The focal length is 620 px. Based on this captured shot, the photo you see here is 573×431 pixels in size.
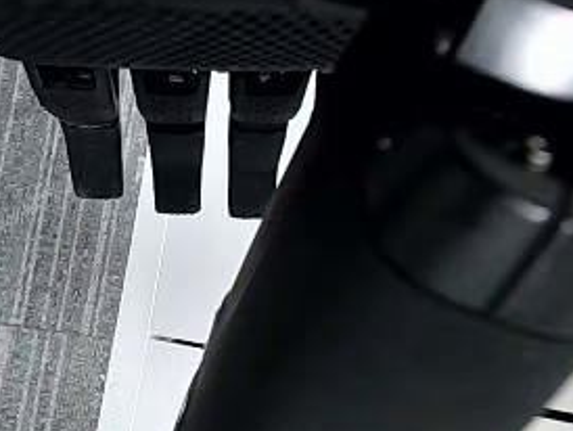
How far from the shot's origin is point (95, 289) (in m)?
0.597

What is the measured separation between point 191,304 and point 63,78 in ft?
1.183

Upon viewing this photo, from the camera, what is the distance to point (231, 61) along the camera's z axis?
0.085 m

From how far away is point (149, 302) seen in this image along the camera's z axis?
1.797ft

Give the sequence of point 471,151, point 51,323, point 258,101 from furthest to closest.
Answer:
point 51,323 → point 258,101 → point 471,151

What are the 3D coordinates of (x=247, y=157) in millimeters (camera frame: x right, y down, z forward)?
(-10, -15, 161)

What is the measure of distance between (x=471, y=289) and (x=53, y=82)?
10.0cm

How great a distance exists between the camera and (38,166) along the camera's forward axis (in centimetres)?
57.7

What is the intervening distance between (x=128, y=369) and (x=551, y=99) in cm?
55.1

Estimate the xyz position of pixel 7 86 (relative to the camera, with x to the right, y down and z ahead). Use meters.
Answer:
(-0.260, -0.120, 0.567)

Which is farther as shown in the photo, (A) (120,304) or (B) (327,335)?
(A) (120,304)

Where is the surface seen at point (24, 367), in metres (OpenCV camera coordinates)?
(-0.245, 0.142, 0.555)

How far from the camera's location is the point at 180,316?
0.479m

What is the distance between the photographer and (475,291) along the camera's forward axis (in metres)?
0.042

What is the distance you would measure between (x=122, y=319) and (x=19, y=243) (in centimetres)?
12.2

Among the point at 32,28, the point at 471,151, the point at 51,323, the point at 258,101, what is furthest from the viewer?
the point at 51,323

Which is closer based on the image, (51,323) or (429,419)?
(429,419)

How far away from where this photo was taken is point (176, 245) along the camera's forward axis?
51.5cm

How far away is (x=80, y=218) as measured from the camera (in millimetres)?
594

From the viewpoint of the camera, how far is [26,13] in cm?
6.9

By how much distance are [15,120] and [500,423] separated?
0.594 meters

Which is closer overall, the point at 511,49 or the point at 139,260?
the point at 511,49
